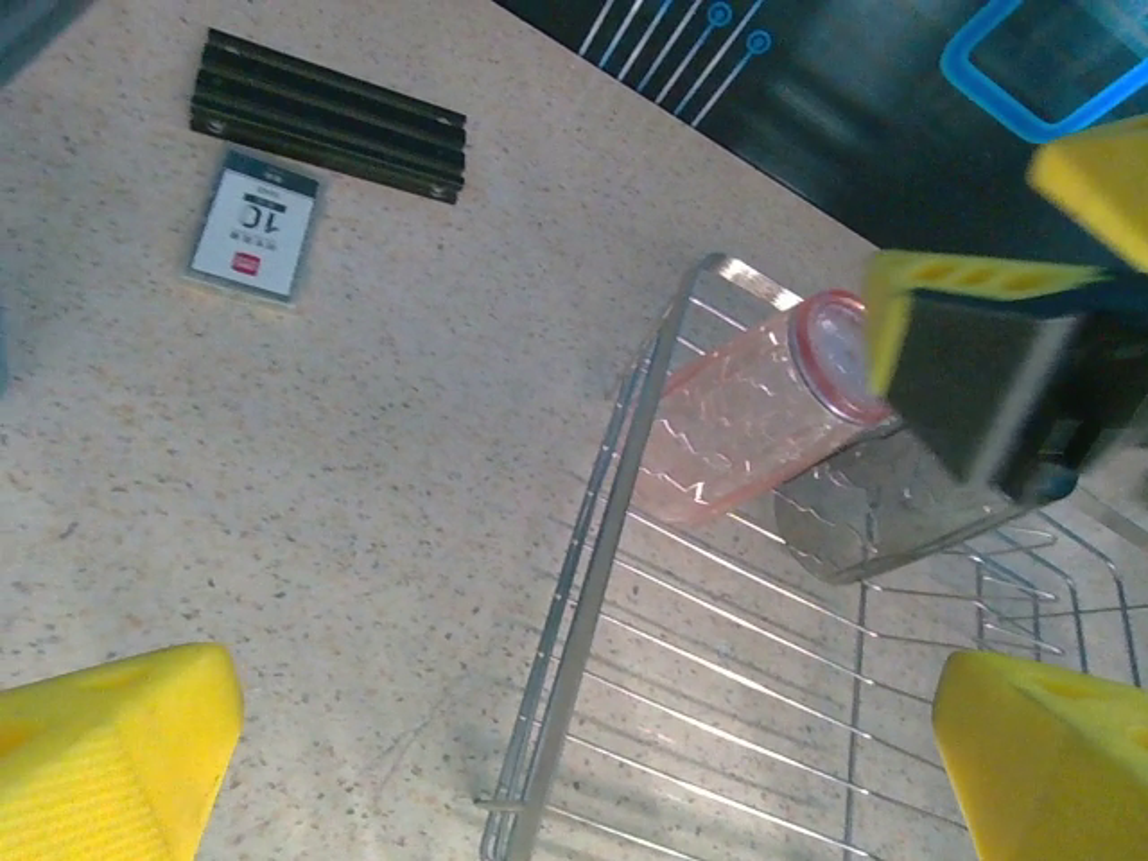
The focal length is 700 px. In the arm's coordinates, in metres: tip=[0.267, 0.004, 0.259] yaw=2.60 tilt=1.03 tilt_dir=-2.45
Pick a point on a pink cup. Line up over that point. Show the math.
Pink cup: pixel (754, 422)
Going straight down, the gripper lands at: (303, 747)
Error right in the picture ≈ 0.149 m
Error up in the picture ≈ 0.131 m
Picture right, in the arm's axes = (cos(yaw), sin(yaw)) = (cos(2.60), sin(2.60)) = (-0.857, 0.516)
Picture up, in the arm's axes = (-sin(yaw), cos(yaw)) = (-0.516, -0.857)
Move = error right × picture right + error up × picture up = 0.149 × (-0.857, 0.516) + 0.131 × (-0.516, -0.857) = (-0.195, -0.035) m
Goal = tip + move = (0.267, 0.004) + (-0.195, -0.035) = (0.072, -0.031) m
Length of the move = √((-0.195)² + (-0.035)²) = 0.198 m
Lined up to begin with (within 0.02 m)? 0.198 ≥ 0.02, so no
